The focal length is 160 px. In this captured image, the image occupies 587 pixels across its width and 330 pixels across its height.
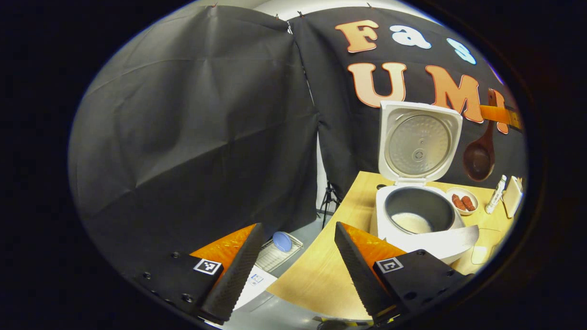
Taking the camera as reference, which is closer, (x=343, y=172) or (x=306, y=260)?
(x=306, y=260)

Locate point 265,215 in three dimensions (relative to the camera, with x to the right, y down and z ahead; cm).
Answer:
(-14.8, 30.2, 75.2)

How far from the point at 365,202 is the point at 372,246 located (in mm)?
560

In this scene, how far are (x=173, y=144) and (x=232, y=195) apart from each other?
0.998ft

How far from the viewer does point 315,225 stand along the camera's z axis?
4.610 ft

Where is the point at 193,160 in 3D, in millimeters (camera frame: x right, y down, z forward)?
(-293, -14, 378)

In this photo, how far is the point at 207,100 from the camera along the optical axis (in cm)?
37.8

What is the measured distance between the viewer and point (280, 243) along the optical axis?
108.2 cm

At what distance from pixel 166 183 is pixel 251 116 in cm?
40.4

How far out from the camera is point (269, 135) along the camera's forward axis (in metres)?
0.654

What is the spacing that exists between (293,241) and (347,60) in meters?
1.561

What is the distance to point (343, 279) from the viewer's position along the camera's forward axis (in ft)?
0.866

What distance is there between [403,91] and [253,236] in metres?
0.875

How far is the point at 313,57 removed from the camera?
2.423 feet

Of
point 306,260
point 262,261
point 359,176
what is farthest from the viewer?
point 262,261

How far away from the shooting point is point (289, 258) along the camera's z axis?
3.537ft

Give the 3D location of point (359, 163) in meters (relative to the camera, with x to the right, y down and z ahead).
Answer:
(0.453, -0.014, 0.986)

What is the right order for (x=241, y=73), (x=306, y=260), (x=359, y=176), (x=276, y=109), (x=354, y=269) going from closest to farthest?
(x=354, y=269)
(x=306, y=260)
(x=241, y=73)
(x=276, y=109)
(x=359, y=176)

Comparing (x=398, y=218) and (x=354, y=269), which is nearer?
(x=354, y=269)

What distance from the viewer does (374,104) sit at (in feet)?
2.280

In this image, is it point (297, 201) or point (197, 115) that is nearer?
point (197, 115)

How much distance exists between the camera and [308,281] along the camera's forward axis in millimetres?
275

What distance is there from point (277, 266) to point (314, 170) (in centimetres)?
94.5
